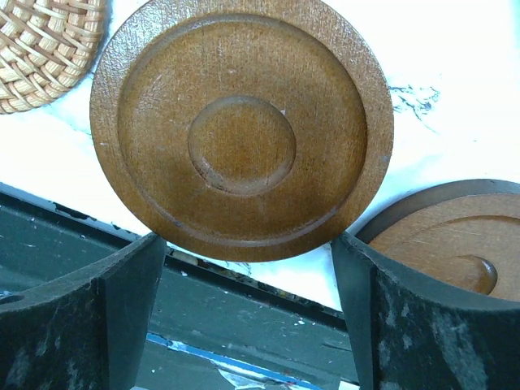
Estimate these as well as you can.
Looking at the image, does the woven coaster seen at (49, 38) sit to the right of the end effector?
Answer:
no
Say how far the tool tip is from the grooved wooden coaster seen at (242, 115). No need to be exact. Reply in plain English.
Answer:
Distance from the fingertips to the grooved wooden coaster seen at (242, 115): 6 cm.
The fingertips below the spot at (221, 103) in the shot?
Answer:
Yes.
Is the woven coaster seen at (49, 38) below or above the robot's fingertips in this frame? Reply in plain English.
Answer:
The woven coaster seen at (49, 38) appears above the robot's fingertips in the frame.
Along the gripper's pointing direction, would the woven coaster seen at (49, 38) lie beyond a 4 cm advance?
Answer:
no
